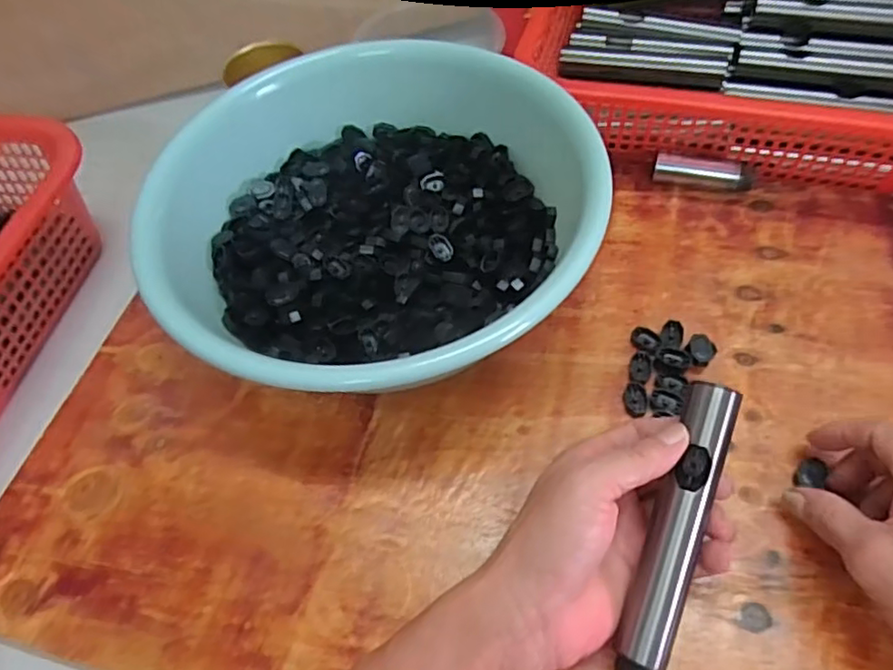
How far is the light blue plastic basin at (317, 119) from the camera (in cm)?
42.8
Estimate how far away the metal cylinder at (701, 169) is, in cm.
48.3
